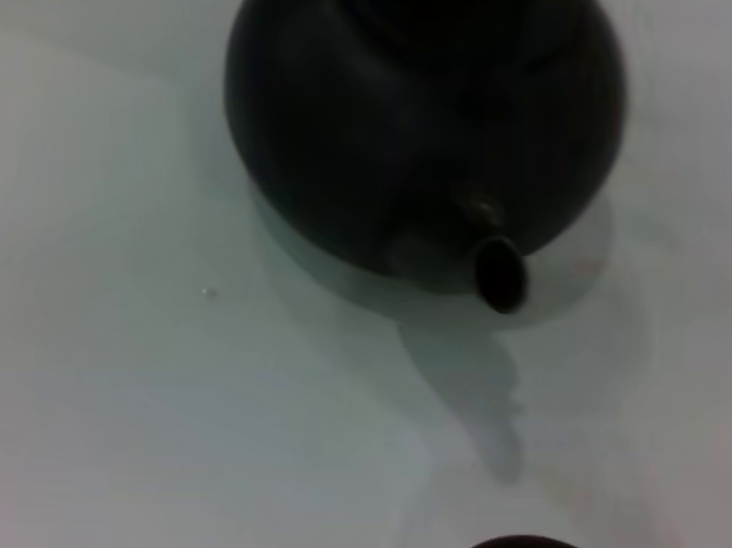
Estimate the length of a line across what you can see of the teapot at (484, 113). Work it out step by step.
Actual size ≈ 12.1 cm
Opposite edges: (227, 113), (625, 113)
Apparent size = 625 - 227 = 398 px
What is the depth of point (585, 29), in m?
0.24
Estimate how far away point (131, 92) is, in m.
0.34
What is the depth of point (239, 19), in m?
0.26
